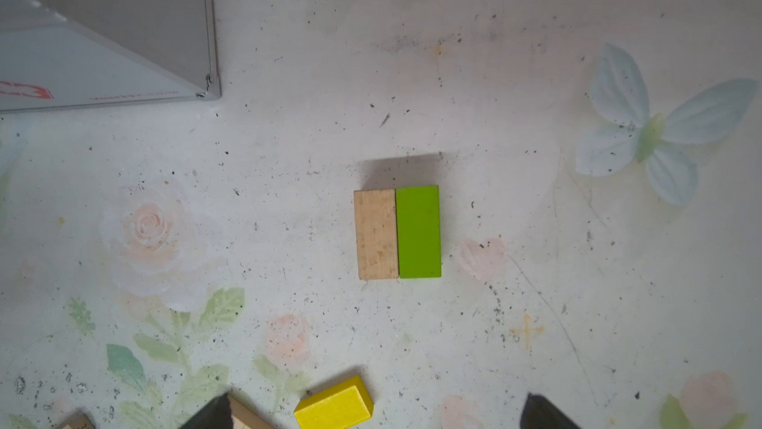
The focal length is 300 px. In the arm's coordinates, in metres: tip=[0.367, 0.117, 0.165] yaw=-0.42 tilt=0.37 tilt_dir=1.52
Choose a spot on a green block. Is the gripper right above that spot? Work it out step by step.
Green block: pixel (419, 232)
Where the gripper would land: (400, 281)
Offset right in the image ≈ 0.014 m
Offset up in the image ≈ 0.039 m
Image right, in the arm's axes = (cos(yaw), sin(yaw)) = (cos(-0.42), sin(-0.42)) = (0.913, -0.408)
Image up, in the arm's axes = (-sin(yaw), cos(yaw)) = (0.408, 0.913)
Move = offset right · image right + offset up · image up = 0.014 · (0.913, -0.408) + 0.039 · (0.408, 0.913) = (0.029, 0.030) m
Target = tip + move = (0.367, 0.117) + (0.029, 0.030) = (0.396, 0.147) m
Distance to move = √(0.029² + 0.030²) = 0.042 m
Lined up (within 0.02 m)? 0.042 ≥ 0.02, so no
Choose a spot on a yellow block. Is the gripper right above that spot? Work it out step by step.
Yellow block: pixel (332, 410)
Where the gripper would land: (400, 281)
Offset right in the image ≈ -0.054 m
Offset up in the image ≈ -0.099 m
Image right, in the arm's axes = (cos(yaw), sin(yaw)) = (cos(-0.42), sin(-0.42)) = (0.913, -0.408)
Image up, in the arm's axes = (-sin(yaw), cos(yaw)) = (0.408, 0.913)
Move = offset right · image right + offset up · image up = -0.054 · (0.913, -0.408) + (-0.099) · (0.408, 0.913) = (-0.090, -0.068) m
Target = tip + move = (0.367, 0.117) + (-0.090, -0.068) = (0.277, 0.049) m
Distance to move = √((-0.090)² + (-0.068)²) = 0.113 m
Lined up (within 0.02 m)? 0.113 ≥ 0.02, so no
